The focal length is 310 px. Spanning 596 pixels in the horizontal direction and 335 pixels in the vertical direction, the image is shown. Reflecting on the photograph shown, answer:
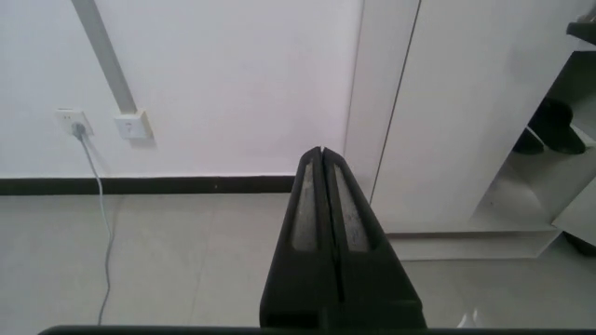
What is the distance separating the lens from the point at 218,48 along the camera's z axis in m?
0.620

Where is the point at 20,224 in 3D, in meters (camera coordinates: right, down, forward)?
(-0.717, 0.140, 0.792)

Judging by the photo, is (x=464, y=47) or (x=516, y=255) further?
(x=516, y=255)

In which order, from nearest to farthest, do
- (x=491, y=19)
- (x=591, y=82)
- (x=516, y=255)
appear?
(x=491, y=19) → (x=591, y=82) → (x=516, y=255)

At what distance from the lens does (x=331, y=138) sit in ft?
2.536

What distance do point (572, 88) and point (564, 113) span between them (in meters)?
0.072

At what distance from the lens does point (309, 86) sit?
0.678 meters

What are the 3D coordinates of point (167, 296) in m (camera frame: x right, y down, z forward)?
(-0.286, 0.279, 0.677)

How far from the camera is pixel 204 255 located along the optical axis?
743 millimetres

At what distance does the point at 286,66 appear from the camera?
649 mm

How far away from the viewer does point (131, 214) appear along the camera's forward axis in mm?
816

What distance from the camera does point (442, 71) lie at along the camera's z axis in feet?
1.340

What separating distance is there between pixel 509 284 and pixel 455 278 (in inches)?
5.00

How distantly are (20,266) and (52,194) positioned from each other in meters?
0.209

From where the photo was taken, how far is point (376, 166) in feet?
1.707

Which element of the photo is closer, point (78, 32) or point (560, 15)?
point (560, 15)

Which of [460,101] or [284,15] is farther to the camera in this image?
[284,15]

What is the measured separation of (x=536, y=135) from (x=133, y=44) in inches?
32.52

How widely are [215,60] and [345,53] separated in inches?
10.74

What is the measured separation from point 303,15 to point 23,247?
86.0cm

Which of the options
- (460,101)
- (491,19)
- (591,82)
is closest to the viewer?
(491,19)

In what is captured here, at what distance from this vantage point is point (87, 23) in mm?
567

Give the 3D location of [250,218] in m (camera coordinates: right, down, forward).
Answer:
(-0.122, 0.126, 0.817)
